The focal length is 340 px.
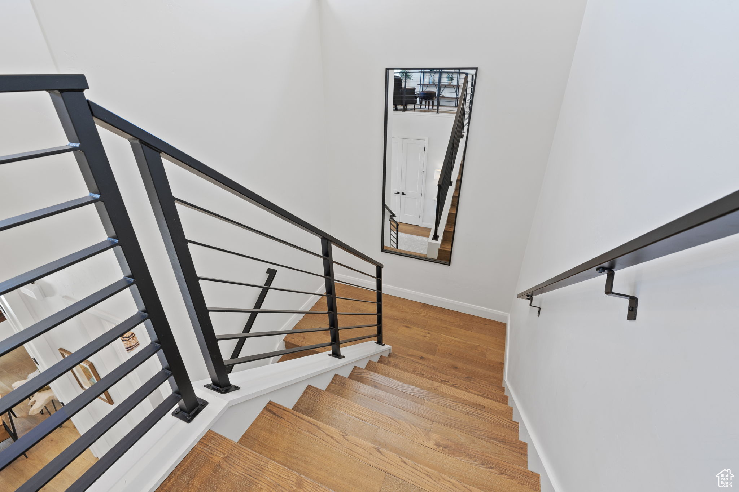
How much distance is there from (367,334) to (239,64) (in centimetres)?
256

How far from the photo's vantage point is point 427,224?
3.35 m

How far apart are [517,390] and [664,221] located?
1704 millimetres

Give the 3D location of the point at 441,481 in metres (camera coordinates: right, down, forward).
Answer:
(0.25, 0.82, 1.19)

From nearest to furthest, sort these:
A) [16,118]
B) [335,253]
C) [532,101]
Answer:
[16,118], [532,101], [335,253]

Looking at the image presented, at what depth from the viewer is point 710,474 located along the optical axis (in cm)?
59

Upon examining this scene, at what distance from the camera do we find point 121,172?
4.70 feet

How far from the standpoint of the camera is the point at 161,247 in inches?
64.1

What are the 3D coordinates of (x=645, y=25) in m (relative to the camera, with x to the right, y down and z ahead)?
(0.91, -0.73, 1.12)

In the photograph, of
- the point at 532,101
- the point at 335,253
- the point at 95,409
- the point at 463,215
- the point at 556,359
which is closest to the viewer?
the point at 556,359

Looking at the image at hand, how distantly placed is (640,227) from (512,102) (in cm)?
190

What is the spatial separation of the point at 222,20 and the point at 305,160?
4.06 ft

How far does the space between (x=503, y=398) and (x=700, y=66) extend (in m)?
2.26

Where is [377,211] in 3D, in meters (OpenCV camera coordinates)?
(0.08, -0.35, 3.42)

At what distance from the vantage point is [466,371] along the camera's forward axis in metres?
2.89

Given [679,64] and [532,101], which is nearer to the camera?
[679,64]

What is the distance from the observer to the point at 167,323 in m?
0.84

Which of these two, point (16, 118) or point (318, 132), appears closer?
point (16, 118)

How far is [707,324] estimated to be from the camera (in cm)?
63

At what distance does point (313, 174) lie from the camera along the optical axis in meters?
3.15

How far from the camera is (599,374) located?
106cm

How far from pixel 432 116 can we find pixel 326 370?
7.30 ft

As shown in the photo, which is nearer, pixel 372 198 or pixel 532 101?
pixel 532 101
